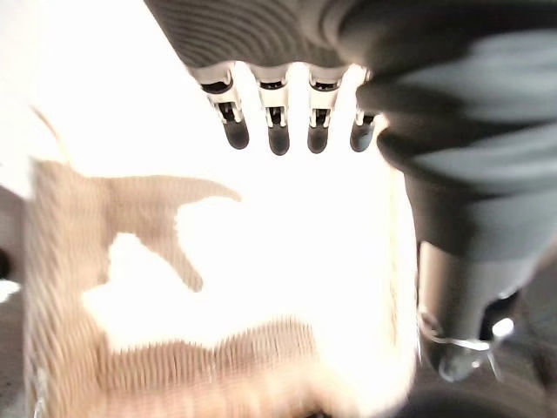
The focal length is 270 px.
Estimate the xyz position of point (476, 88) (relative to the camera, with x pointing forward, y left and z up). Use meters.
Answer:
(0.045, -0.032, 0.023)

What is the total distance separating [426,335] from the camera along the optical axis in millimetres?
84

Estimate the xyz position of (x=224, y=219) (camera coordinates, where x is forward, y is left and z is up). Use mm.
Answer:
(254, 57, 4)

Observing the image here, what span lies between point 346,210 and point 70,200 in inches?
8.84

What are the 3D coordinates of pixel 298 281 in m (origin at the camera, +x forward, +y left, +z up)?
(0.259, -0.014, -0.054)

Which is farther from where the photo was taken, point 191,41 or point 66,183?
point 66,183

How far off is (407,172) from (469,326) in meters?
0.045

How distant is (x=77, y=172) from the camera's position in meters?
0.204

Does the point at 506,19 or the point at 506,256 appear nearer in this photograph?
the point at 506,19

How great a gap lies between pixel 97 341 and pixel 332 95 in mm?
234

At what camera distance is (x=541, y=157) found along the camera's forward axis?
0.049 metres

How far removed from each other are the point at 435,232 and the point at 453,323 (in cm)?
2.9

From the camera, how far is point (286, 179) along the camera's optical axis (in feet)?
0.871

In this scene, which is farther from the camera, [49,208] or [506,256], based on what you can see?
[49,208]

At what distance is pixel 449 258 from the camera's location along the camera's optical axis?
0.066 meters

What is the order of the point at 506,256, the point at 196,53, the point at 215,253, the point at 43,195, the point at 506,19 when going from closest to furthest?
the point at 506,19, the point at 506,256, the point at 196,53, the point at 43,195, the point at 215,253

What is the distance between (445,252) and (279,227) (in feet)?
0.656

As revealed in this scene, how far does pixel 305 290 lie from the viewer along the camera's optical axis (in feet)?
0.846

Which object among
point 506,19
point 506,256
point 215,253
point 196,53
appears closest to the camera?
point 506,19

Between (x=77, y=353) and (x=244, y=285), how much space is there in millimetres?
128

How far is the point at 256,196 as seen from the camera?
0.856 feet

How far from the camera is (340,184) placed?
0.877 ft

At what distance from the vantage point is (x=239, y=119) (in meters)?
0.148
